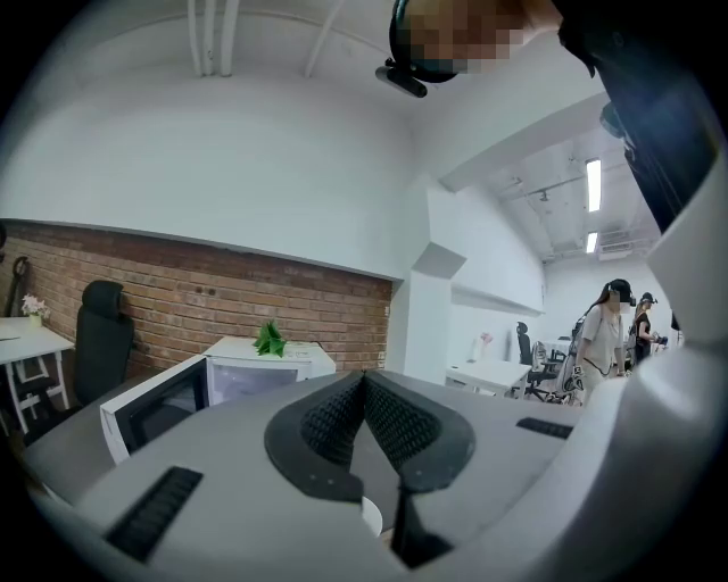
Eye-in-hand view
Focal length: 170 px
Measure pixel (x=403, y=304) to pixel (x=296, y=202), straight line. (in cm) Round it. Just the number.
85
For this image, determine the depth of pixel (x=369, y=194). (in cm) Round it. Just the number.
101
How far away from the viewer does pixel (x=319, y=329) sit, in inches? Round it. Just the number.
37
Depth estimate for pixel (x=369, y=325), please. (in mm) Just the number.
1092
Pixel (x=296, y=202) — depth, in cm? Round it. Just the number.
80
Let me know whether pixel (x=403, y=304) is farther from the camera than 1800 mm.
no
